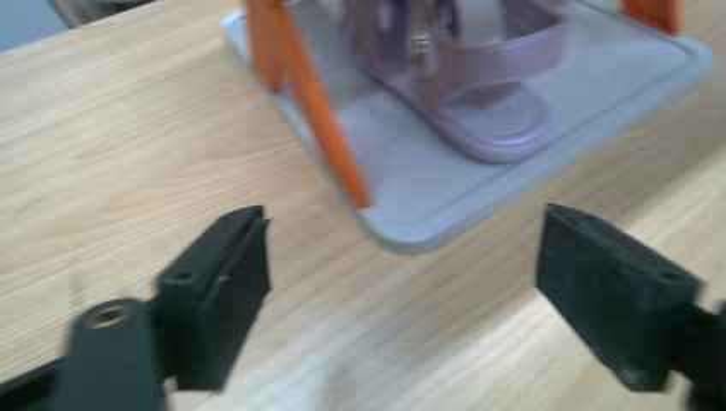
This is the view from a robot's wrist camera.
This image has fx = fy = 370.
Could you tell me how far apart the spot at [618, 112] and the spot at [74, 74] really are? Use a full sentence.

distance from the spot at [618, 112] to the spot at [74, 74] is roughly 38.0 cm

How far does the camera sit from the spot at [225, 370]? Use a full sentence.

The spot at [225, 370] lies at roughly 7.3 cm from the camera.

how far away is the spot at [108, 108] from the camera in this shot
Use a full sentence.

The distance from the camera to the spot at [108, 108] comes out to 26.0 cm.

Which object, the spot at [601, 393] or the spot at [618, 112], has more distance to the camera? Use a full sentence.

Comparing the spot at [601, 393] with the spot at [618, 112], the object at greater depth is the spot at [618, 112].

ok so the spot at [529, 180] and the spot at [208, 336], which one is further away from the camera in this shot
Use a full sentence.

In terms of distance to the camera, between the spot at [529, 180] and the spot at [208, 336] the larger belongs to the spot at [529, 180].

